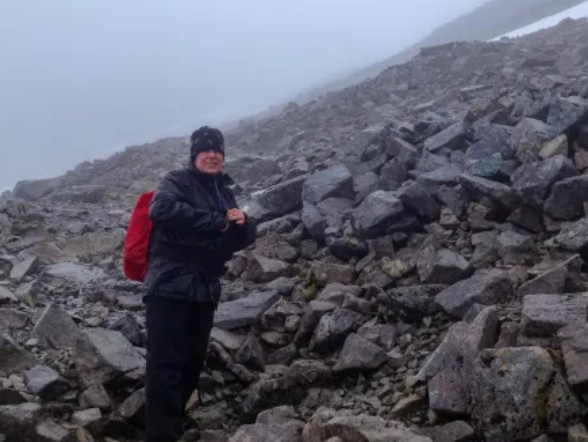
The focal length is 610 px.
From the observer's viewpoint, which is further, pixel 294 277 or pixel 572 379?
pixel 294 277

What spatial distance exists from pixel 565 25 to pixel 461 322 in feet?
108

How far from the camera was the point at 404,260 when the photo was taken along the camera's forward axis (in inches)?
304

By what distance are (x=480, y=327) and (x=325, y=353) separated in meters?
2.04

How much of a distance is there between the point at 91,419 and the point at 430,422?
303 centimetres

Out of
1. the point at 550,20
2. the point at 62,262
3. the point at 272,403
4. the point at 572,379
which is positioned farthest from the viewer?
the point at 550,20

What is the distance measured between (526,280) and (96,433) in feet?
14.7

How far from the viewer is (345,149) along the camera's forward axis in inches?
584

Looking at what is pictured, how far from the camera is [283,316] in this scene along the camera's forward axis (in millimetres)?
7326

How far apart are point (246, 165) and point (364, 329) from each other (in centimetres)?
1225

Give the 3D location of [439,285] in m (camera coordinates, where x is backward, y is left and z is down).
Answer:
(-6.81, -1.64, 0.72)

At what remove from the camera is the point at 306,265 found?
8.90 metres

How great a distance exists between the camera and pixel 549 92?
1280cm

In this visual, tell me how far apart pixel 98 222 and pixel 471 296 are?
36.2 ft

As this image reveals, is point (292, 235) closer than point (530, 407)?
No

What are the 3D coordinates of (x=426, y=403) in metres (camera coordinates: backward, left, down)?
(-5.10, -1.10, 1.51)

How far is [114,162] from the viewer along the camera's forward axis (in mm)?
28102

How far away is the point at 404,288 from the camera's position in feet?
22.5

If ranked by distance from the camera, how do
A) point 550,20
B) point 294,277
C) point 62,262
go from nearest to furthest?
1. point 294,277
2. point 62,262
3. point 550,20

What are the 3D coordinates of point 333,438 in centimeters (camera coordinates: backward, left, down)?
(-412, -26, 145)

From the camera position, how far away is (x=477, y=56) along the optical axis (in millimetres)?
26420

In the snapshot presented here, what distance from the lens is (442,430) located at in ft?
15.0

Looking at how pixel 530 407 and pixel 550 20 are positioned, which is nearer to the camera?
pixel 530 407
